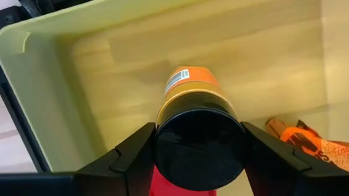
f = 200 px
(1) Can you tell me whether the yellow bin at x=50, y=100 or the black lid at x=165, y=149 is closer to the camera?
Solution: the black lid
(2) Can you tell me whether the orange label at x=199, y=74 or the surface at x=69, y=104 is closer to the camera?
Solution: the orange label at x=199, y=74
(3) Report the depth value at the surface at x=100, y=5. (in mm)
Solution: around 126 millimetres
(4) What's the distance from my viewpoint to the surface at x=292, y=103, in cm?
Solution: around 18.3 centimetres
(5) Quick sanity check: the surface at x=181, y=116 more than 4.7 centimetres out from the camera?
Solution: yes
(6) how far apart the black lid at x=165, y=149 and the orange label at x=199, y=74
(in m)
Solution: around 0.060 metres
